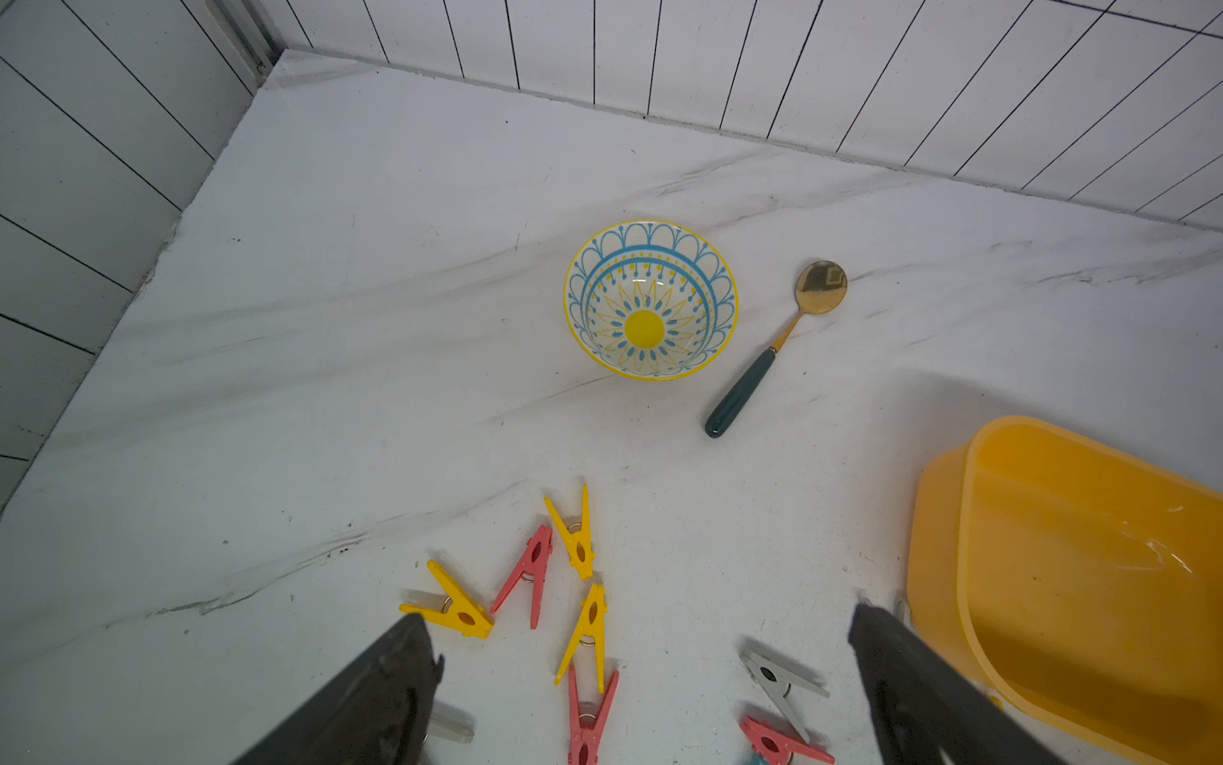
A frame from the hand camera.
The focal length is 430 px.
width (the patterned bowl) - 120 mm.
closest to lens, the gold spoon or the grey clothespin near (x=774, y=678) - The grey clothespin.
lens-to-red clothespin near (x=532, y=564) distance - 269 mm.
